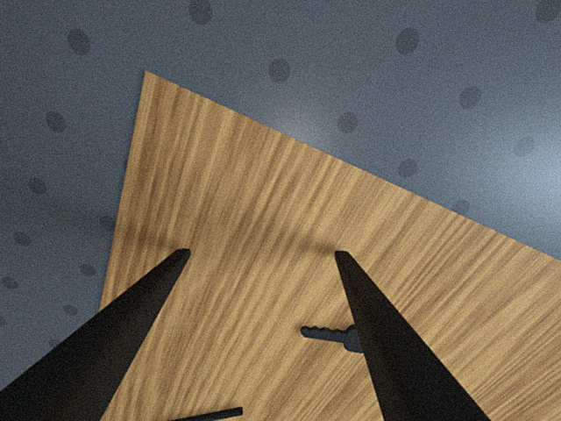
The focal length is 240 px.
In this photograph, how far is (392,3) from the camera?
91 mm

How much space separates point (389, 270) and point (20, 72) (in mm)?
196

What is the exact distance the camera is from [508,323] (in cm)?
14.8

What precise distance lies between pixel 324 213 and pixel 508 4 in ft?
0.346

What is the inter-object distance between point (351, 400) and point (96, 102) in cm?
24.1

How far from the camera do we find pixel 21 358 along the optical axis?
0.171m

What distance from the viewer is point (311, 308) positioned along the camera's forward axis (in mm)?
147

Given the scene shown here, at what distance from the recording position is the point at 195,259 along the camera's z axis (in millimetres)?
135

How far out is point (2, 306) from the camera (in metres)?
0.153

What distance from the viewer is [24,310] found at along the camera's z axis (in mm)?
154

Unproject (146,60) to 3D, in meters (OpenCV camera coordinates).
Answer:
(-0.055, -0.061, 0.100)

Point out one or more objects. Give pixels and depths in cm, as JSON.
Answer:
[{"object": "key", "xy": [335, 336], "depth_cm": 15.1}]

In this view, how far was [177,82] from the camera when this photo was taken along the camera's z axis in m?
0.103

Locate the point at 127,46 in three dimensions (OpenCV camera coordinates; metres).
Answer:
(-0.062, -0.066, 0.098)
